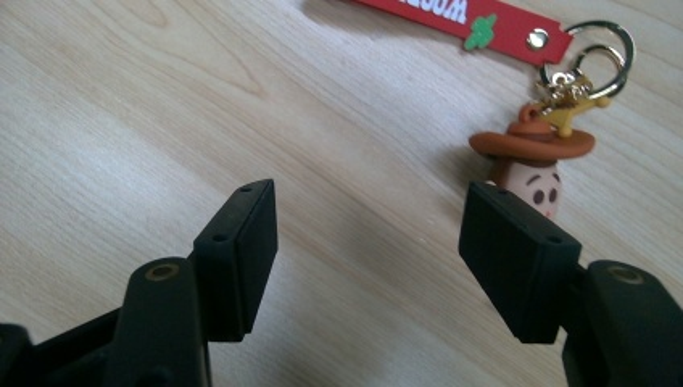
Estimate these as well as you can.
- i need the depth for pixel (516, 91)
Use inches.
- Depth: 5.7 in.
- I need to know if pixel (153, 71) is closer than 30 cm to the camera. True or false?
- true
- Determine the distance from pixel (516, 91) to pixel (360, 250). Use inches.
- I get 3.7 in.
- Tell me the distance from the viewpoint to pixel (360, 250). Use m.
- Estimated at 0.142 m.
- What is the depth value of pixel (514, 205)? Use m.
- Pixel (514, 205) sits about 0.085 m away.
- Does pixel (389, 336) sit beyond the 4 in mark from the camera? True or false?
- true
